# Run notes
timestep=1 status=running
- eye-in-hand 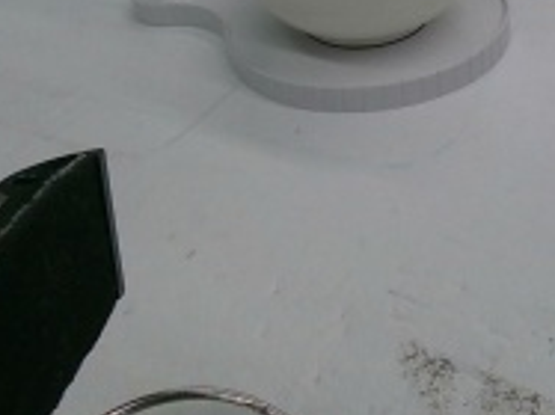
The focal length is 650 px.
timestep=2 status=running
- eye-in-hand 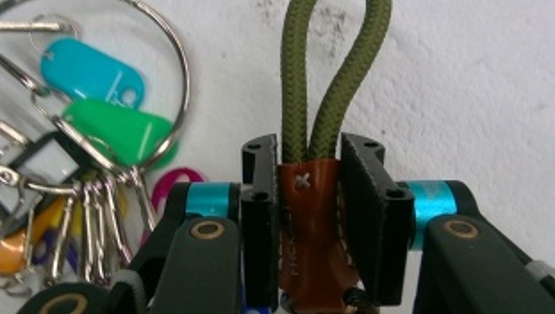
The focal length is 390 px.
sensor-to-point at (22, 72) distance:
14.7 cm
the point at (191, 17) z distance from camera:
16.4 cm
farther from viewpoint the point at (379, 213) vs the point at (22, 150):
The point at (22, 150)
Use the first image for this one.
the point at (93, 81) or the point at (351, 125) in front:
The point at (351, 125)
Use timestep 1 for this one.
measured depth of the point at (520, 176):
27.1 cm
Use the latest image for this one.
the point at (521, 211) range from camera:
13.7 cm
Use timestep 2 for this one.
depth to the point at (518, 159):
14.1 cm
